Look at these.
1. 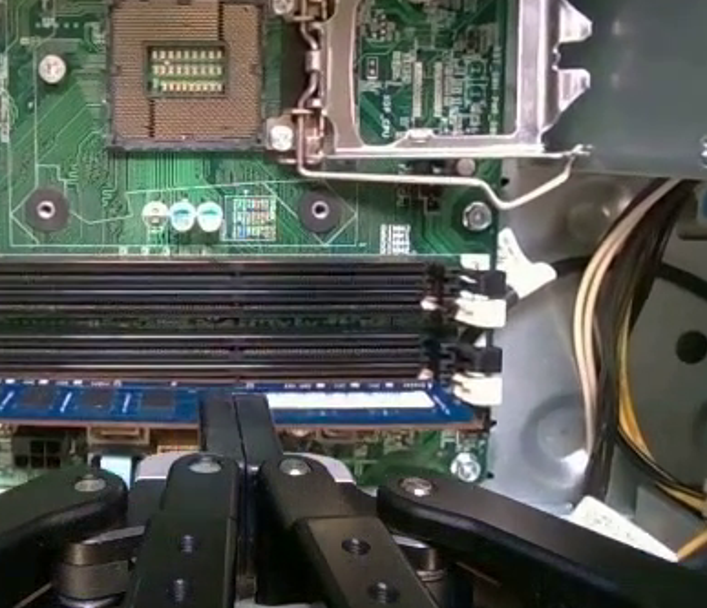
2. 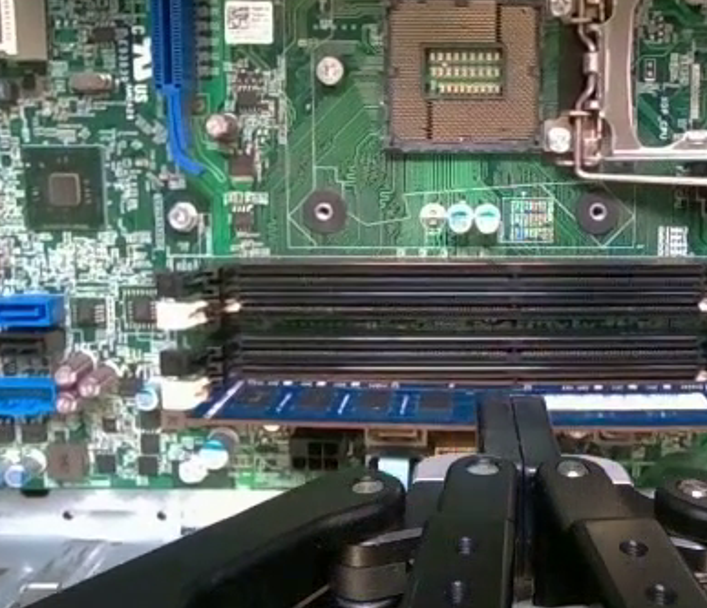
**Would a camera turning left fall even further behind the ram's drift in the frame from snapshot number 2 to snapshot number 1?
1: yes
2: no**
2

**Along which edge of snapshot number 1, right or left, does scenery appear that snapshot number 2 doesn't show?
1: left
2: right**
2

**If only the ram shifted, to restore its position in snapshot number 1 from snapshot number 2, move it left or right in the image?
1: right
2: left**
2

